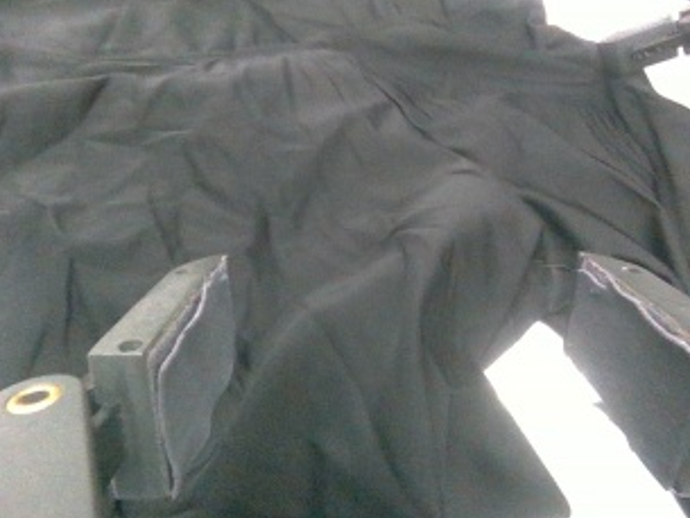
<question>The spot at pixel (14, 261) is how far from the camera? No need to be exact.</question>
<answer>166 mm.</answer>
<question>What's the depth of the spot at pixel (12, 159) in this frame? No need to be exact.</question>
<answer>192 mm.</answer>
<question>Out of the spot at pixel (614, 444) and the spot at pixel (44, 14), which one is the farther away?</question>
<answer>The spot at pixel (44, 14).</answer>
